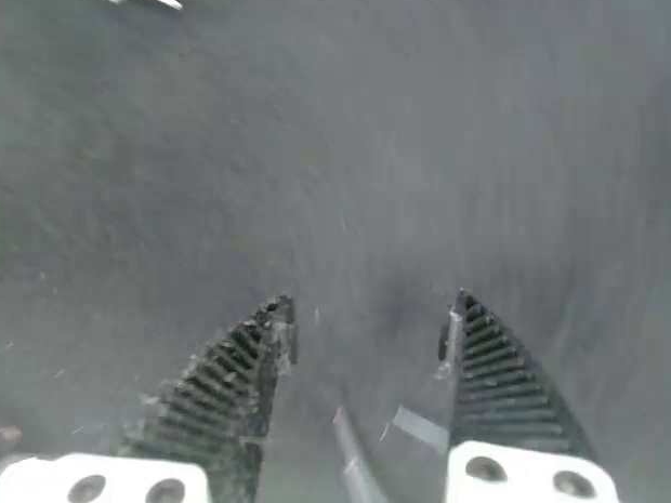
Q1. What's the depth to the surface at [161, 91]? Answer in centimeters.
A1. About 14.5 cm.

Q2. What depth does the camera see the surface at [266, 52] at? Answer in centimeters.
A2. About 13.9 cm.

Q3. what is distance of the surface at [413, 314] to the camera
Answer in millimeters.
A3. About 185 mm.

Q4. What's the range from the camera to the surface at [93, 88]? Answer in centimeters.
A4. About 14.5 cm.

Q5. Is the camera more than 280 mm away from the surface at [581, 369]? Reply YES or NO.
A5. NO.

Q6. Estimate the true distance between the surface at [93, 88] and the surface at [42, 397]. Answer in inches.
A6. About 5.6 in.

